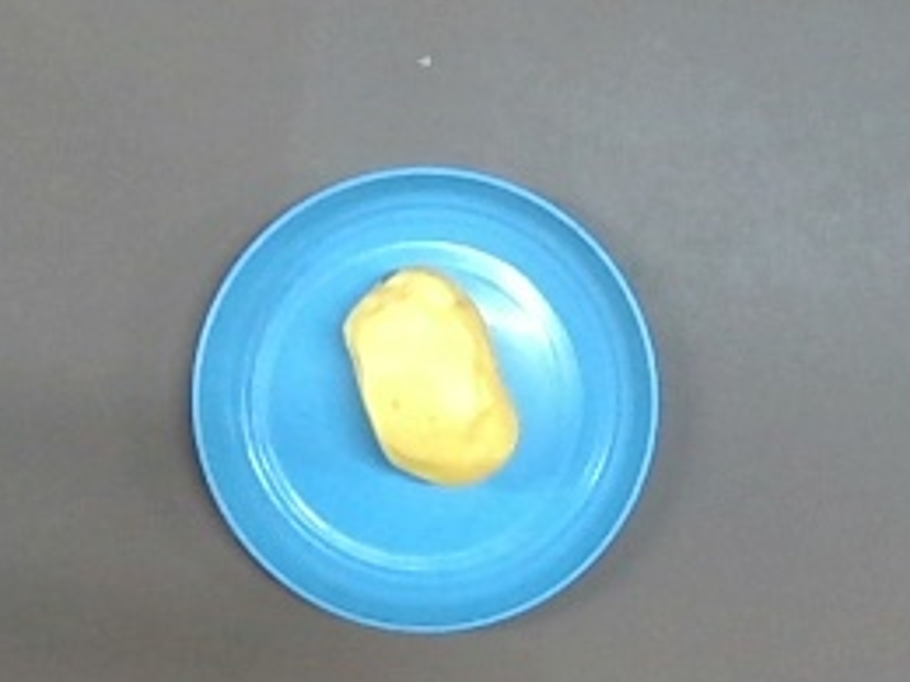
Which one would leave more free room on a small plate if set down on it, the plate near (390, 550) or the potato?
The potato.
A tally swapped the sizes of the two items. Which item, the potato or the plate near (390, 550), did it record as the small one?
The plate.
